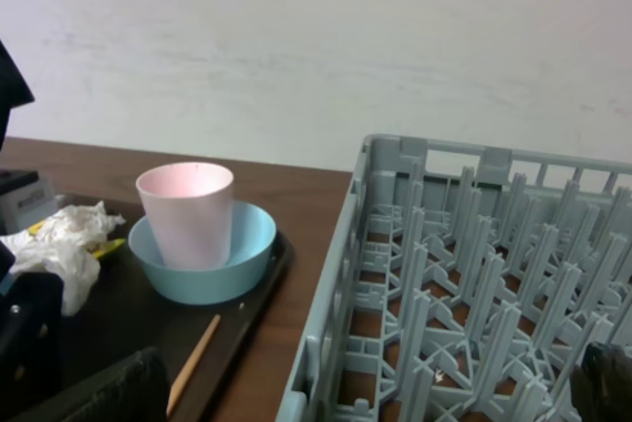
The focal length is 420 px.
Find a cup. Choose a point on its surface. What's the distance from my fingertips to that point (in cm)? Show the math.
Where the fingertips would meet: at (364, 383), depth ≈ 9.5 cm
Cup: at (202, 223), depth ≈ 32.9 cm
Forward = object depth - fingertip depth = 32.9 - 9.5 = 23.4 cm
Right of the fingertips ≈ -12.8 cm
Down from the fingertips ≈ -4.0 cm
Distance = √(forward² + right² + down²) = √(23.4² + (-12.8)² + (-4.0)²) = 27.0 cm
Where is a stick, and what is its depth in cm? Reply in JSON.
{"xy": [184, 375], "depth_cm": 27.8}
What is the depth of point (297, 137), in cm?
59.7
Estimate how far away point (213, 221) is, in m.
0.337
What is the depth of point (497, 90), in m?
0.548
